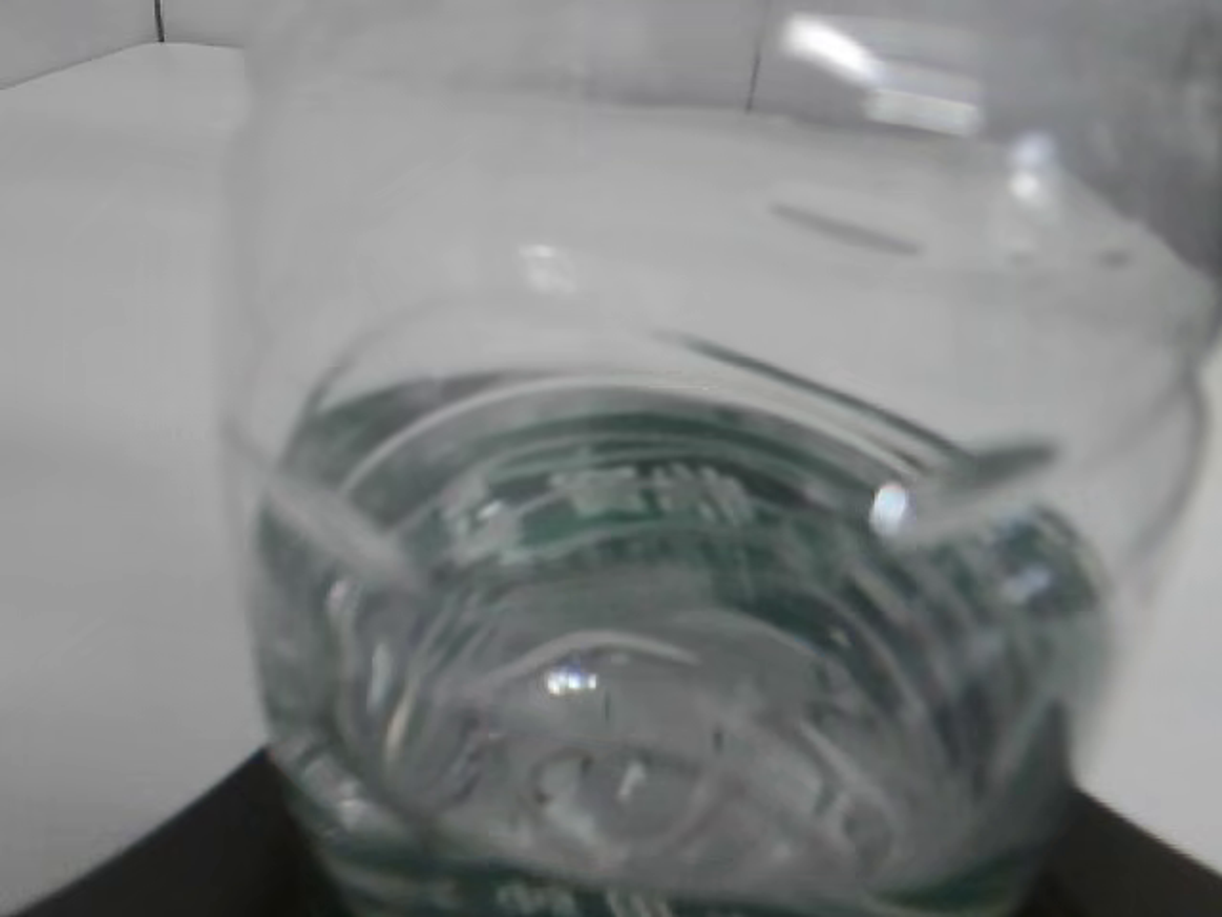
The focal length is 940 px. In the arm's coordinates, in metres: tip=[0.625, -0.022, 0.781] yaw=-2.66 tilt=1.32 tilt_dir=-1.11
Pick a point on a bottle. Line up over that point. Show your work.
Bottle: at (671, 631)
Where the gripper would land: (597, 885)
Offset right in the picture: about 0.013 m
Offset up in the picture: about 0.054 m
Picture right, in the arm's axes = (cos(yaw), sin(yaw)) = (cos(-2.66), sin(-2.66)) = (-0.886, -0.463)
Picture up, in the arm's axes = (-sin(yaw), cos(yaw)) = (0.463, -0.886)
Move = offset right * picture right + offset up * picture up = 0.013 * (-0.886, -0.463) + 0.054 * (0.463, -0.886) = (0.013, -0.054) m
New position = tip + move = (0.625, -0.022) + (0.013, -0.054) = (0.638, -0.076) m
Distance to move = sqrt(0.013^2 + (-0.054)^2) = 0.056 m
Already lined up (within 0.02 m)? 0.056 >= 0.02, so no
